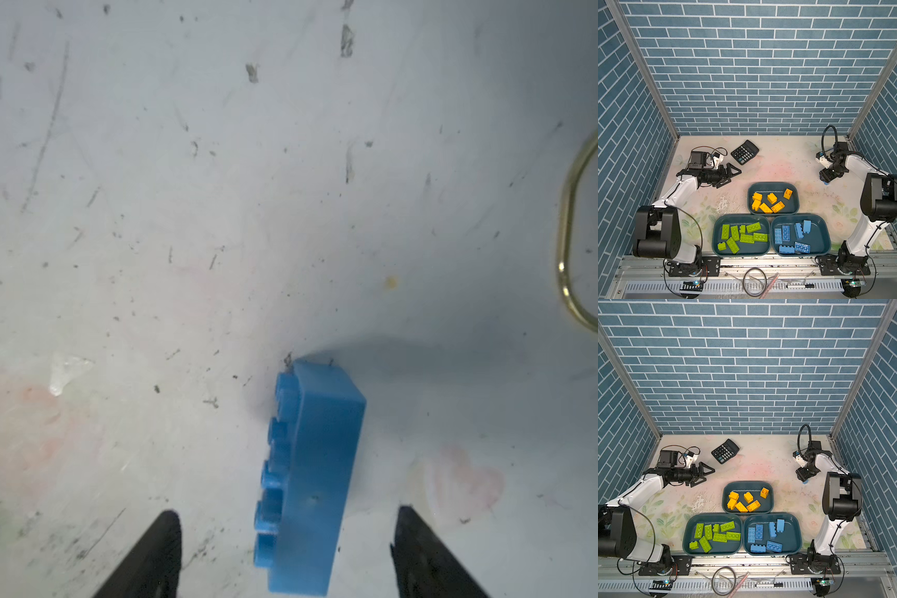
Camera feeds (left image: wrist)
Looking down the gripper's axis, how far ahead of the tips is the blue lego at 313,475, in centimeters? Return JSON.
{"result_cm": 1.4}
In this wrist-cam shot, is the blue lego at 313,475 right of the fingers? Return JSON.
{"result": true}
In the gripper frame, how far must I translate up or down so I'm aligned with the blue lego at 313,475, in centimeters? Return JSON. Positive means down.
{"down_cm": -0.2}
